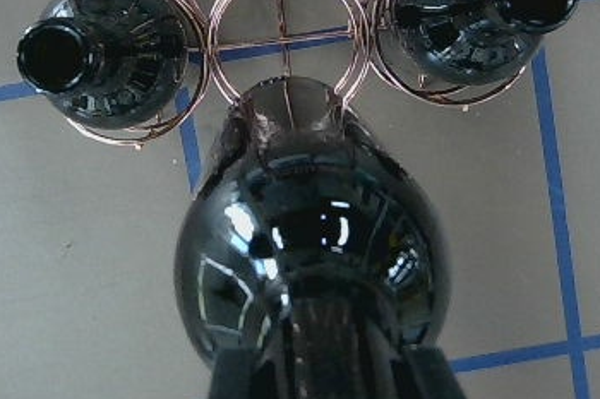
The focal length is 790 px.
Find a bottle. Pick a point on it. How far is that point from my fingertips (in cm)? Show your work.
Where the fingertips would meet: at (329, 396), depth ≈ 16.0 cm
Bottle: at (103, 53), depth ≈ 28.8 cm
Ahead = object depth − fingertip depth = 28.8 − 16.0 = 12.8 cm
Right of the fingertips ≈ -7.3 cm
Down from the fingertips ≈ -7.7 cm
Straight-line distance = √(ahead² + right² + down²) = √(12.8² + (-7.3)² + (-7.7)²) = 16.6 cm
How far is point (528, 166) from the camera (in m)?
0.535
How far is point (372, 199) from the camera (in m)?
0.198
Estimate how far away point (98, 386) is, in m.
0.547
